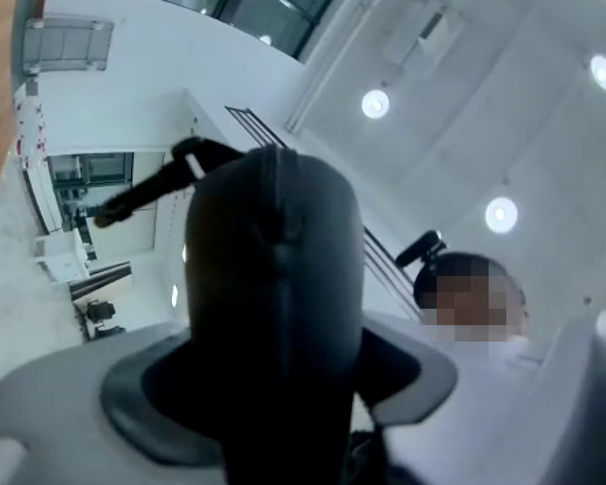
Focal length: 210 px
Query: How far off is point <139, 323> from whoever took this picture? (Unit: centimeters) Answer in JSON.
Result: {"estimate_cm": 366}
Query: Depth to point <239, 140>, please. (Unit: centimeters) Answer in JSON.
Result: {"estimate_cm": 205}
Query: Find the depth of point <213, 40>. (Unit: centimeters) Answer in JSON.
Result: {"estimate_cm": 184}
